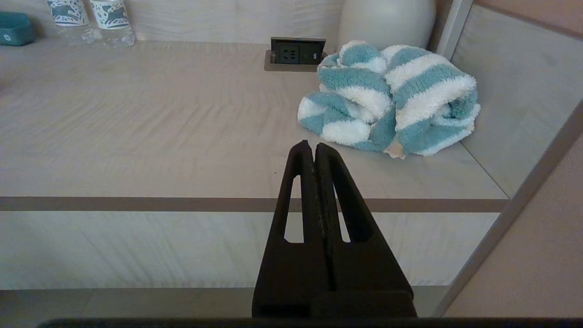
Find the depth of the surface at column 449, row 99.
0.30 m.
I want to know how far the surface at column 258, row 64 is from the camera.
0.62 m.
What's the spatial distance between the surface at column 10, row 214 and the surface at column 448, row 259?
0.51 m.
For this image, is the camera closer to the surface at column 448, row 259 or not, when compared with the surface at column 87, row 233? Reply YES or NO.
NO.
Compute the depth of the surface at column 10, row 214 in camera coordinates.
0.30 m.
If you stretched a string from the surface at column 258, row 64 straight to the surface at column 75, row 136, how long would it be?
0.36 m.
